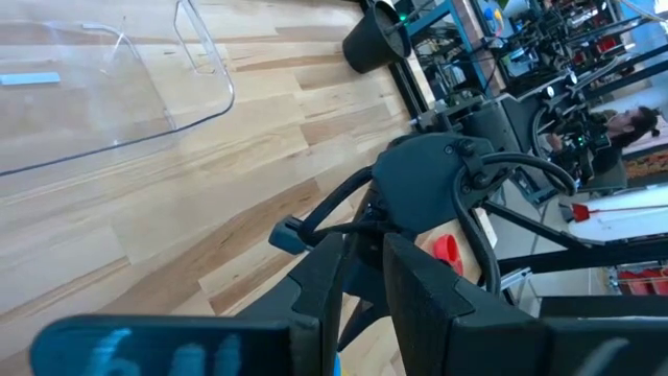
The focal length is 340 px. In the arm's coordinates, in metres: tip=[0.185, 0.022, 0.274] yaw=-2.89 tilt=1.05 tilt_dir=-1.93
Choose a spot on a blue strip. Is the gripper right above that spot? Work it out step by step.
Blue strip: at (29, 78)
Going straight down, the gripper lands at: (117, 312)
Offset right in the picture ≈ -0.116 m
Offset up in the picture ≈ 0.190 m
Picture right, in the arm's axes = (cos(yaw), sin(yaw)) = (cos(-2.89), sin(-2.89)) = (-0.969, -0.249)
Picture up, in the arm's axes = (-sin(yaw), cos(yaw)) = (0.249, -0.969)
Move = offset right × picture right + offset up × picture up = -0.116 × (-0.969, -0.249) + 0.190 × (0.249, -0.969) = (0.160, -0.155) m
Goal = tip + move = (0.185, 0.022) + (0.160, -0.155) = (0.345, -0.133) m
Distance to move = √(0.160² + (-0.155)²) = 0.223 m
Lined up (within 0.02 m)? 0.223 ≥ 0.02, so no
